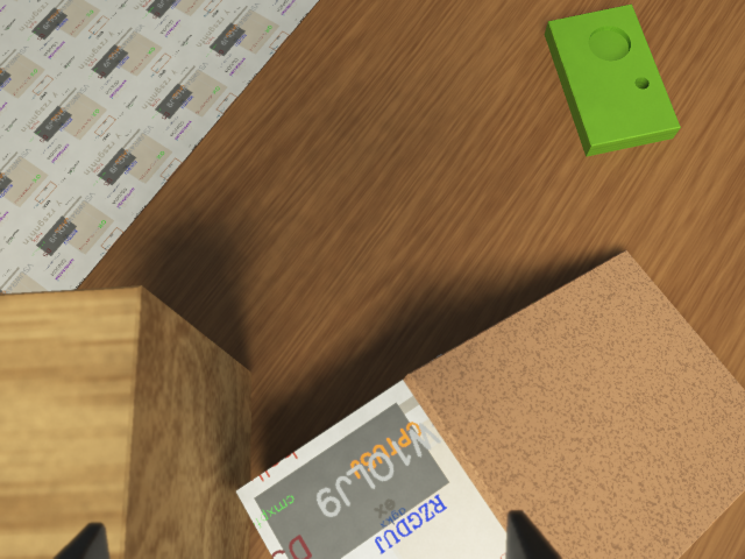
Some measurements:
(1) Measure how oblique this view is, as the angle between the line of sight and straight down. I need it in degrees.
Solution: Approx. 18 deg
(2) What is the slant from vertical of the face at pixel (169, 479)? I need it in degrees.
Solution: Approx. 0 deg
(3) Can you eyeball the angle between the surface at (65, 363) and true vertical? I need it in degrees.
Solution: Approx. 90 deg
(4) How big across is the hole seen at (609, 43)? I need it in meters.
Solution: Approx. 0.02 m
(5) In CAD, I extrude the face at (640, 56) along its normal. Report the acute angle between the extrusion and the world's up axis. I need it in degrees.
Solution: Approx. 0 deg
